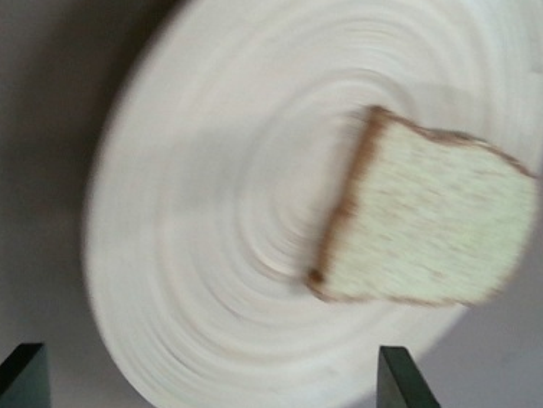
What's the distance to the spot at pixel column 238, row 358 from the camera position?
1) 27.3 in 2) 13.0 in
2
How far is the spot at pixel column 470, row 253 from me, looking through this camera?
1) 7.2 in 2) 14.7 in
2
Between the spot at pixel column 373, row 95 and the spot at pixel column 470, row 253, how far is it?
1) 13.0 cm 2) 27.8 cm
1
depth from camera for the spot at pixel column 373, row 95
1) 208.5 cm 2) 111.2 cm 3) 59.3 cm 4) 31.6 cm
4
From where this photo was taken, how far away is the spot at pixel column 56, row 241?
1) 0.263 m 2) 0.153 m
1
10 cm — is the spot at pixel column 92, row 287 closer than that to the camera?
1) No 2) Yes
1
